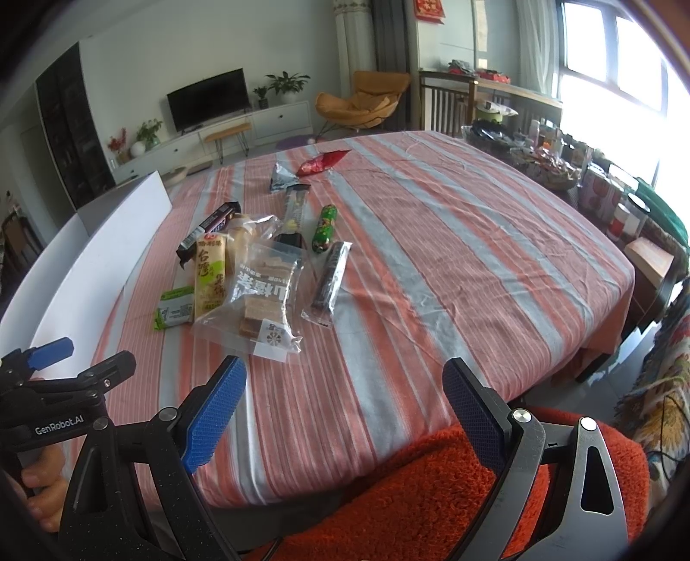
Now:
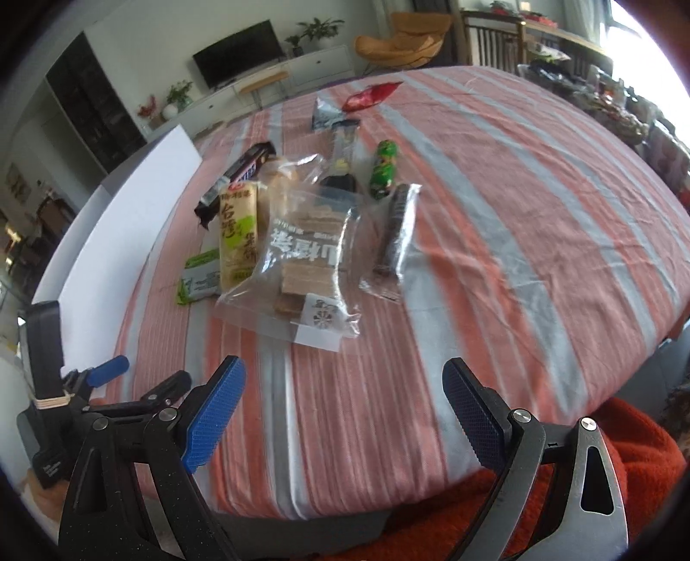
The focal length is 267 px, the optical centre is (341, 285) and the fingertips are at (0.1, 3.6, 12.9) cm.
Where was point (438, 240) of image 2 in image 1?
[362, 283]
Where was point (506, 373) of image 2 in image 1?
[414, 375]
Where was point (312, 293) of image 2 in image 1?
[266, 319]
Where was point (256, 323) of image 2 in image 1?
[224, 340]
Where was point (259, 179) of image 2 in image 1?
[228, 232]
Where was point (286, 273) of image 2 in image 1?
[248, 304]
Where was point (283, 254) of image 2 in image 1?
[246, 291]
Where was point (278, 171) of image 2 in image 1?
[242, 227]
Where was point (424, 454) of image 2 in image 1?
[354, 435]
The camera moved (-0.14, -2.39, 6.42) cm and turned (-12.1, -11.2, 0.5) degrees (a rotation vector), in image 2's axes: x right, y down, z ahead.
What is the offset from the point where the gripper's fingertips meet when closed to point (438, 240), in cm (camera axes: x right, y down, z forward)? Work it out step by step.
Match in image 1: (362, 283)
Lens distortion: too large to triangulate
Estimated depth ≈ 19.9 cm
Right of the camera ≈ 7.7 cm
Down from the camera ≈ -3.6 cm
From the fingertips = (right, down, depth) − fingertips = (7.7, -3.6, 19.9) − (0.1, 3.6, 12.9) = (7.6, -7.2, 7.0) cm
Between the fingers? no
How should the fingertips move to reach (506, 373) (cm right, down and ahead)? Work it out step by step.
Match in image 1: (414, 375)
Lens distortion: too large to triangulate
Estimated depth ≈ 13.4 cm
Right of the camera ≈ 10.1 cm
Down from the camera ≈ 5.4 cm
From the fingertips = (right, down, depth) − fingertips = (10.1, 5.4, 13.4) − (0.1, 3.6, 12.9) = (10.0, 1.8, 0.5) cm
Between the fingers? no
